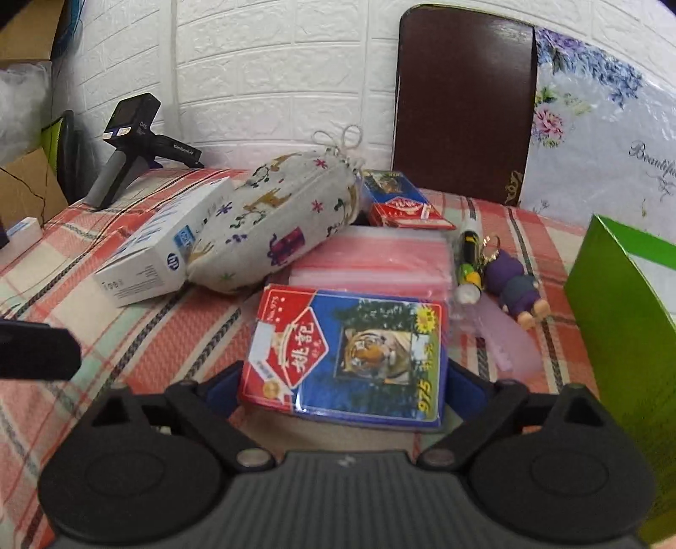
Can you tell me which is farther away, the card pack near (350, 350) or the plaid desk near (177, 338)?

the plaid desk

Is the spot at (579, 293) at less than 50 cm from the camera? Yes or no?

yes

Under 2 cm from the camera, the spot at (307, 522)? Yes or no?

no

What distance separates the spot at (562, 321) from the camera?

18.2 cm

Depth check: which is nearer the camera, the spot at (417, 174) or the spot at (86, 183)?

the spot at (417, 174)

